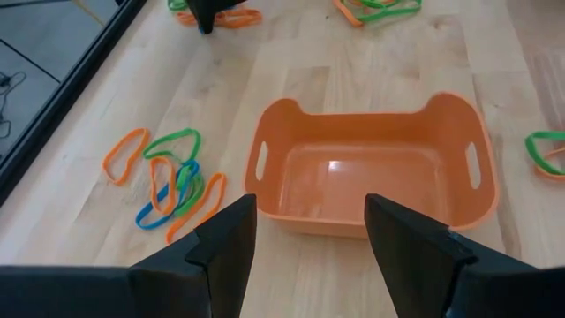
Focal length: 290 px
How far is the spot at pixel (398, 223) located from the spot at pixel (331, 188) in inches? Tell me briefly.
I'd say 6.4 in.
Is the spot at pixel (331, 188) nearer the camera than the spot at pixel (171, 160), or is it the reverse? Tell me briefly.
The spot at pixel (331, 188), it seems.
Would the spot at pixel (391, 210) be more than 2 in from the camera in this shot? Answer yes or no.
Yes.
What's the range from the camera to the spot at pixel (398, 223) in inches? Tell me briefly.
3.1 in from the camera.
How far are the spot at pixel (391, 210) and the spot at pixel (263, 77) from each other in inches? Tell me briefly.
Looks like 11.0 in.
